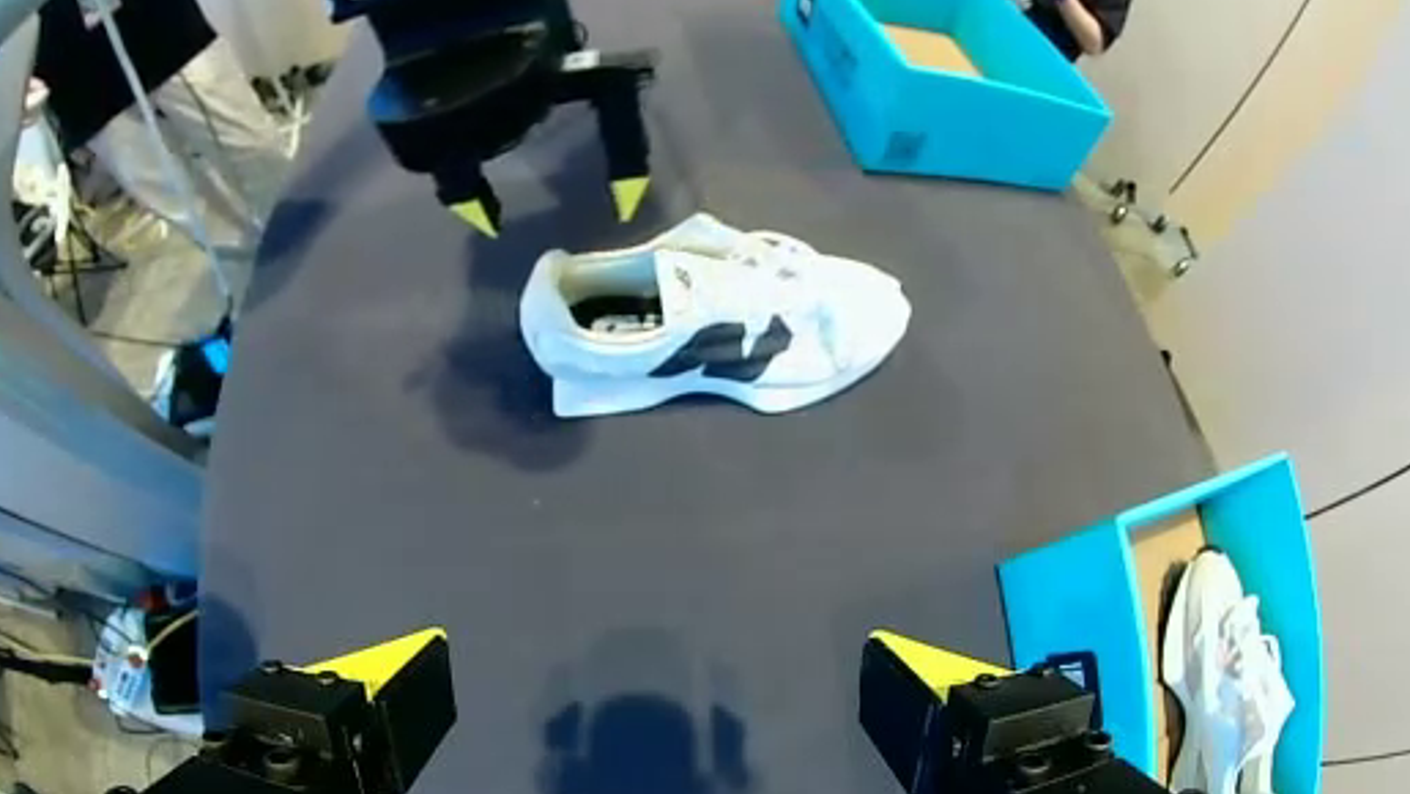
**Quick check: how far is the box at column 1115, row 579 from the white shoe at column 705, row 321?**
30.3 centimeters

**need width of the white shoe**
Probably around 12.8 centimeters.

**Find the distance between the white shoe and the camera.**
I'd estimate 35.0 centimeters.

**Estimate the distance from the camera to the box.**
Close to 25.5 centimeters.

